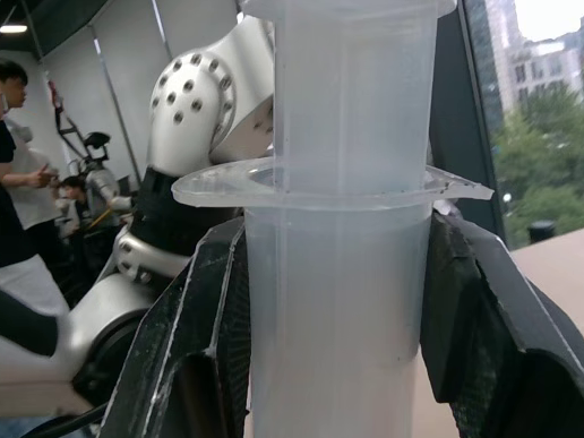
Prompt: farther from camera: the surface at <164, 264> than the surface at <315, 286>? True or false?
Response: True.

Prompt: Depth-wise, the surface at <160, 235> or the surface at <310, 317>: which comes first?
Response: The surface at <310, 317>.

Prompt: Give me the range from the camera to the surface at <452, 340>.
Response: About 7.1 cm.

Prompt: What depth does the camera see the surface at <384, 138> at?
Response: About 7.7 cm.

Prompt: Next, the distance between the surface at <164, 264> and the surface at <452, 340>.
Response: About 20.8 cm.

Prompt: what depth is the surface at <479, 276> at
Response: About 6.8 cm.

